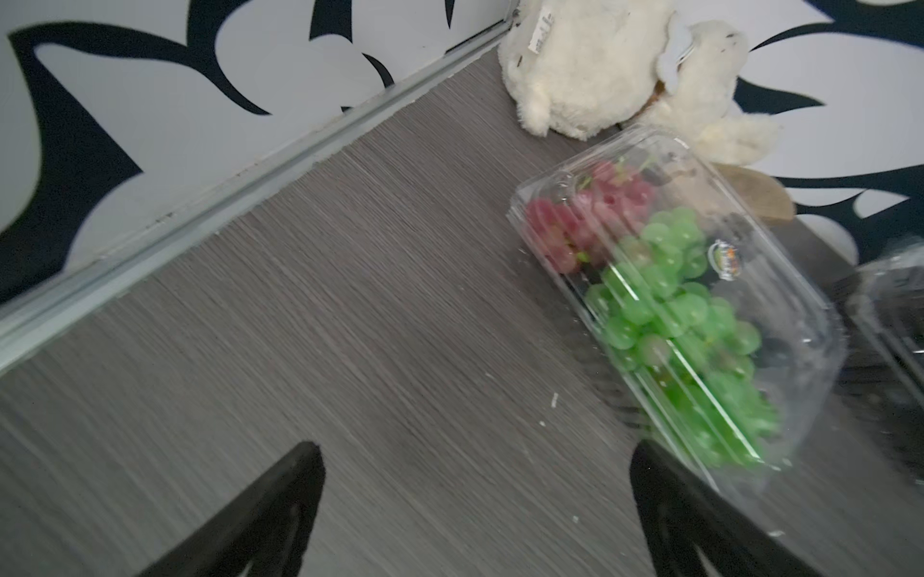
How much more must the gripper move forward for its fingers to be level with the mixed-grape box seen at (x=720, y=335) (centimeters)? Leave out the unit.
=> 8.9
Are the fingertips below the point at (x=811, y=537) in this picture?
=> no
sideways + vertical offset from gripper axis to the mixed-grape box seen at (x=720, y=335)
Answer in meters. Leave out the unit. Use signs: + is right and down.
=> 0.143, 0.023
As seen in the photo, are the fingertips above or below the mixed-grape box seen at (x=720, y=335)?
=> below
